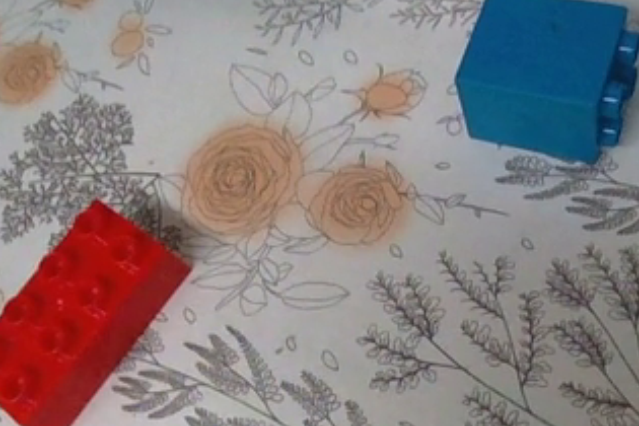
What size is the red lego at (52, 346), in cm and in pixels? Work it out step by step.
True size: about 6.3 cm
Opposite edges: (3, 409), (141, 232)
Apparent size = sqrt((141 - 3)^2 + (409 - 232)^2) = 224 px
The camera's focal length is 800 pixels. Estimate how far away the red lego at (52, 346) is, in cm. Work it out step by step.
Depth = focal length * true size / apparent size = 800 * 6.3 / 224 = 22.5 cm
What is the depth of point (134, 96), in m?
0.277
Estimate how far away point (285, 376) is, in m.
0.226
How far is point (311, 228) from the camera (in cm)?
24.1
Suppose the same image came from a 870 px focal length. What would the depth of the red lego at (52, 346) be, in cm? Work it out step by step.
Depth = focal length * true size / apparent size = 870 * 6.3 / 224 = 24.5 cm
